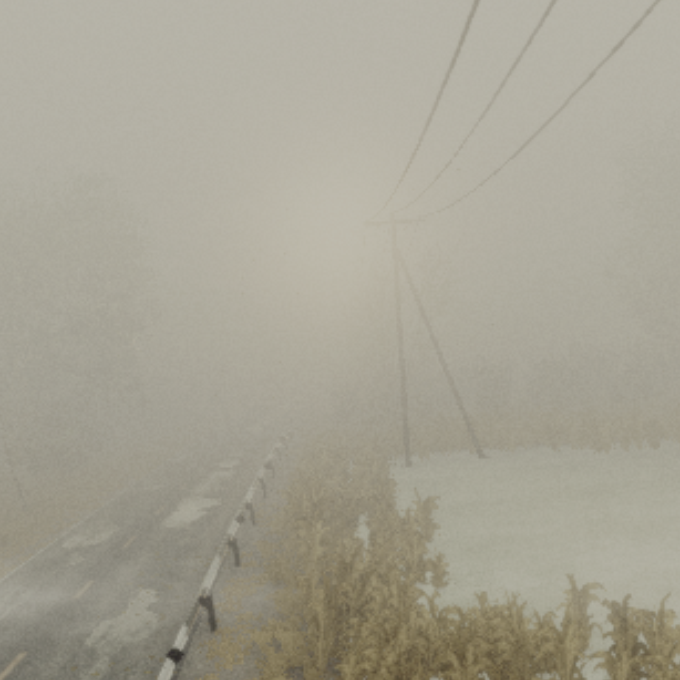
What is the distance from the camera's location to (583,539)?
21343mm

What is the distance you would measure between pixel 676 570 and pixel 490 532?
265 inches

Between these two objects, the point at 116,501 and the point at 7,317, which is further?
the point at 7,317

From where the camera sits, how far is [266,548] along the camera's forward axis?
71.1ft

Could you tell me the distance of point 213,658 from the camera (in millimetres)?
14680

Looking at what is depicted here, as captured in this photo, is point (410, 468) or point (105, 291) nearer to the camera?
point (410, 468)

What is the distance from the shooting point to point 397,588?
1445 centimetres

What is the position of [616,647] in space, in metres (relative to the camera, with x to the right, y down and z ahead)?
(4.60, 5.14, 11.07)

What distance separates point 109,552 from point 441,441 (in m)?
19.1

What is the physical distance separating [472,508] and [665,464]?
901 cm

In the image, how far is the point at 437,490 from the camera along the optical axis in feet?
99.4

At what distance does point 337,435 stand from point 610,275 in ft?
83.4

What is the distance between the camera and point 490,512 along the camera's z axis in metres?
25.8

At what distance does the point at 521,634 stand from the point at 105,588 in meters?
13.0
